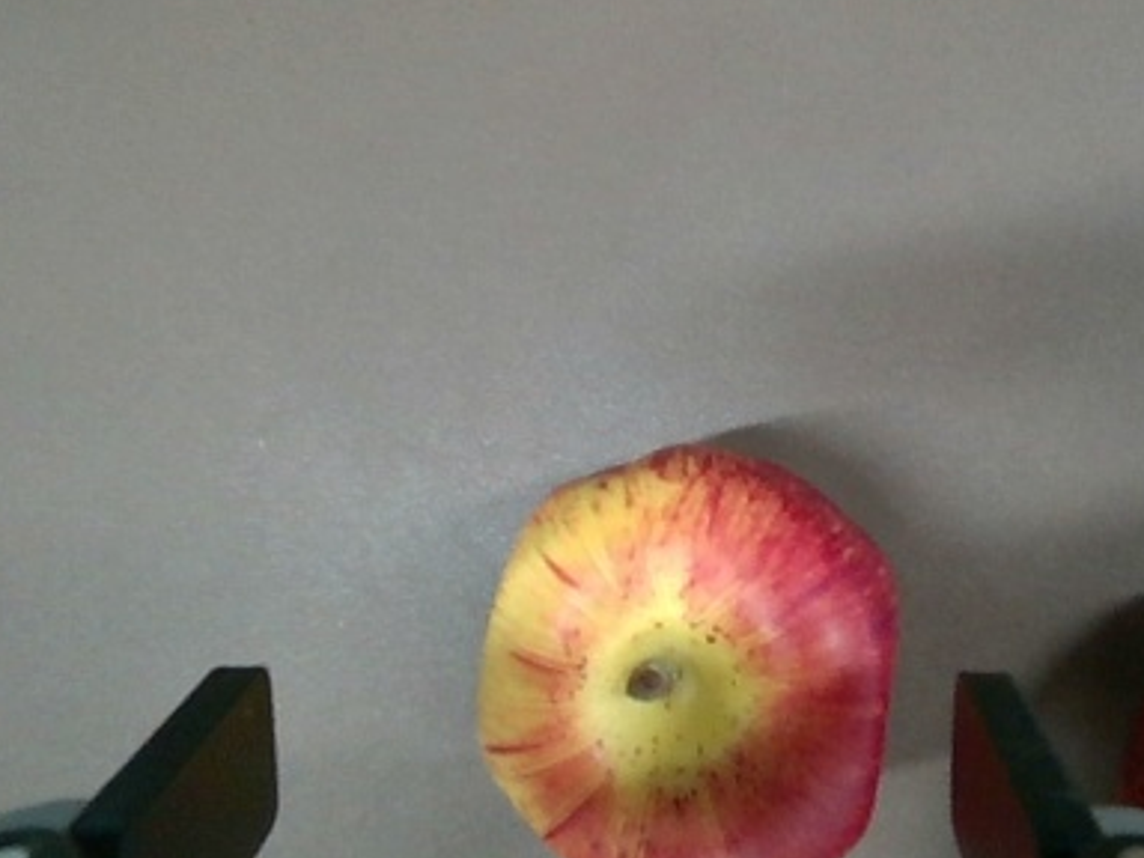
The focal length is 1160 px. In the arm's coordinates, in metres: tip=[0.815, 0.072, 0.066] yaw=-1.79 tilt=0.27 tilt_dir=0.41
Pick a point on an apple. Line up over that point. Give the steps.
Apple: at (683, 680)
Where the gripper would land: (622, 725)
Gap right in the picture: about 0.008 m
Gap up in the picture: about 0.006 m
Picture right, in the arm's axes = (cos(yaw), sin(yaw)) = (cos(-1.79), sin(-1.79)) = (-0.217, -0.976)
Picture up, in the arm's axes = (-sin(yaw), cos(yaw)) = (0.976, -0.217)
Move = gap right * picture right + gap up * picture up = 0.008 * (-0.217, -0.976) + 0.006 * (0.976, -0.217) = (0.004, -0.009) m
Goal = tip + move = (0.815, 0.072) + (0.004, -0.009) = (0.819, 0.063) m
Distance to move = sqrt(0.004^2 + (-0.009)^2) = 0.010 m
Lined up before the move (within 0.02 m)? 0.010 < 0.02, so yes
